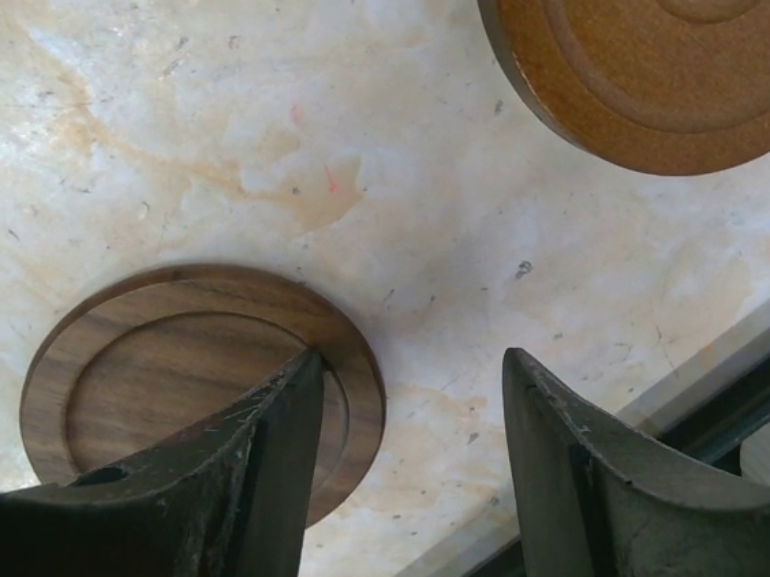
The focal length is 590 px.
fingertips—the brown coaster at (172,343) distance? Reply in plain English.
The gap between the jaw tips and the brown coaster at (172,343) is about 58 millimetres.

